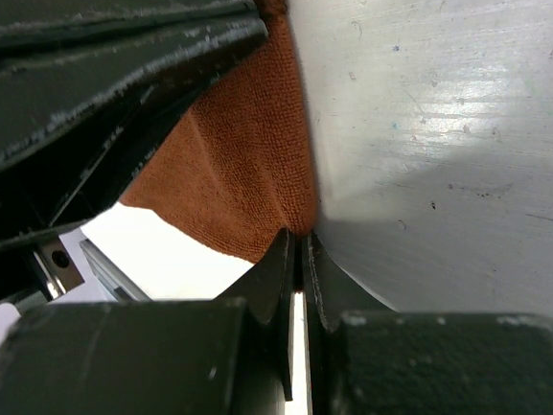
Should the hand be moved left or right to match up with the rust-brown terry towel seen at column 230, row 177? Left, as far as I can tell.
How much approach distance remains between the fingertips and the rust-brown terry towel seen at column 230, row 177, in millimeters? Something like 16 millimeters.
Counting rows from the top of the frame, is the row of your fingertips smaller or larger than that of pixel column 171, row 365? The row number is smaller for the fingertips.
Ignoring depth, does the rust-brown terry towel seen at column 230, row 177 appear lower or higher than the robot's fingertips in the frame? The rust-brown terry towel seen at column 230, row 177 is higher in the frame.
